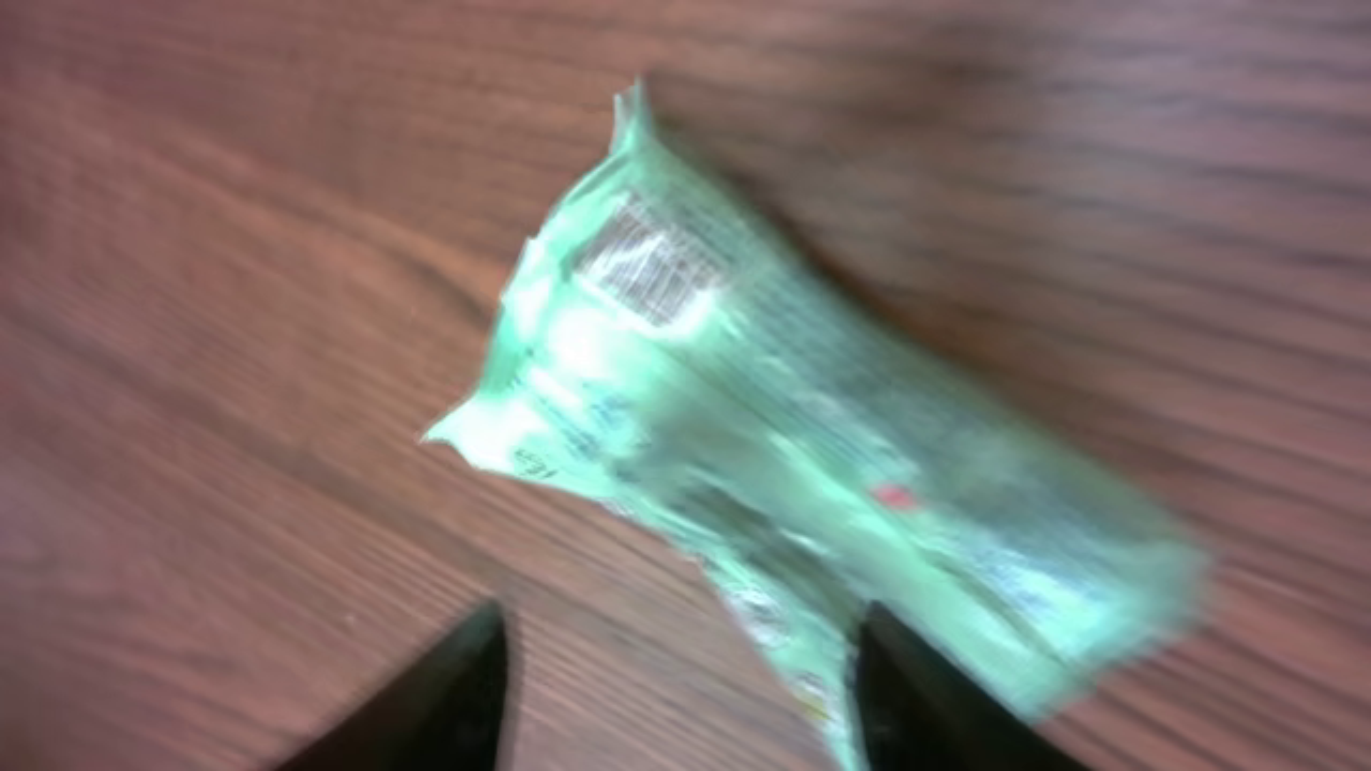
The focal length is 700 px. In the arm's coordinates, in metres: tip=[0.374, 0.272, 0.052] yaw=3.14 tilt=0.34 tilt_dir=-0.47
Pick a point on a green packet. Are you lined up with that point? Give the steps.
Green packet: at (697, 395)
Spot straight below the gripper: (740, 518)
Error right in the image ≈ -0.008 m
Error up in the image ≈ 0.024 m
Image right, in the arm's axes = (cos(yaw), sin(yaw)) = (cos(3.14), sin(3.14)) = (-1.000, 0.002)
Image up, in the arm's axes = (-sin(yaw), cos(yaw)) = (-0.002, -1.000)
Move = error right × image right + error up × image up = -0.008 × (-1.000, 0.002) + 0.024 × (-0.002, -1.000) = (0.008, -0.024) m
Target = tip + move = (0.374, 0.272) + (0.008, -0.024) = (0.382, 0.248) m
Distance to move = √(0.008² + (-0.024)²) = 0.025 m
Lined up (within 0.02 m)? 0.025 ≥ 0.02, so no
